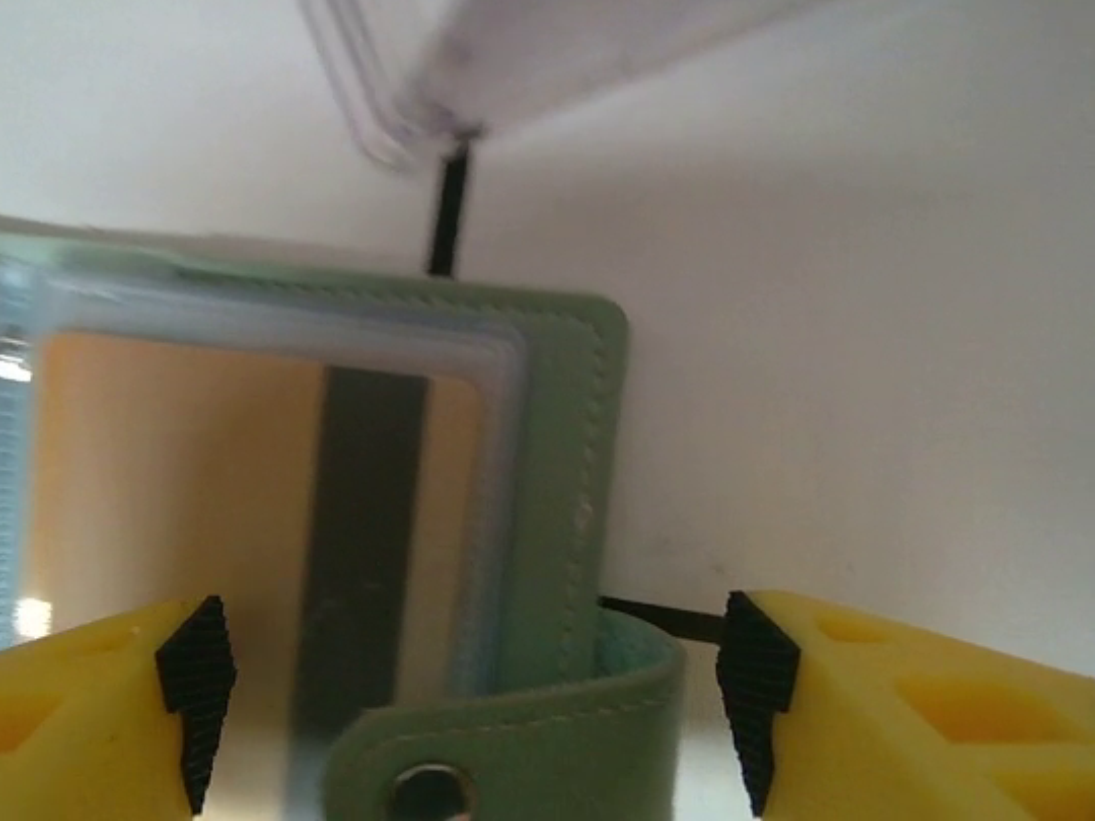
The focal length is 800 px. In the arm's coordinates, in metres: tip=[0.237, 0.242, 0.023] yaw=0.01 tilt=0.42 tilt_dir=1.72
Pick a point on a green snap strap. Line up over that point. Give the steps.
Green snap strap: at (507, 749)
Where the gripper would land: (476, 614)
Error right in the picture: about 0.004 m
Error up in the picture: about -0.011 m
Picture right, in the arm's axes = (cos(yaw), sin(yaw)) = (cos(0.01), sin(0.01)) = (1.000, 0.010)
Picture up, in the arm's axes = (-sin(yaw), cos(yaw)) = (-0.010, 1.000)
Move = error right * picture right + error up * picture up = 0.004 * (1.000, 0.010) + (-0.011) * (-0.010, 1.000) = (0.004, -0.011) m
Target = tip + move = (0.237, 0.242) + (0.004, -0.011) = (0.241, 0.231) m
Distance to move = sqrt(0.004^2 + (-0.011)^2) = 0.012 m
Lined up already (within 0.02 m)? 0.012 < 0.02, so yes
